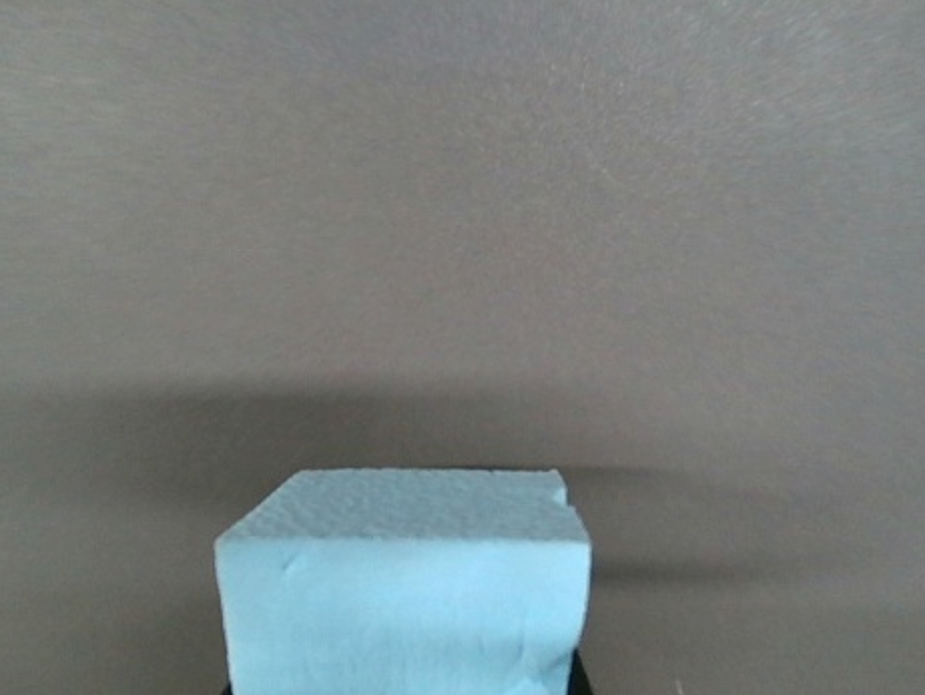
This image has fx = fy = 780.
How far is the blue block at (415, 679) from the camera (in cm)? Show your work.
Real size ≈ 5.6 cm
Endpoints: (233, 679), (566, 679)
Size in the image = 566 - 233 = 333 px
Depth = focal length * real size / size in the image = 780 * 5.6 / 333 = 13.1 cm
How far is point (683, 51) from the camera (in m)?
0.178
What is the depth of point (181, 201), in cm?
19.6
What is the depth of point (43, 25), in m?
0.190
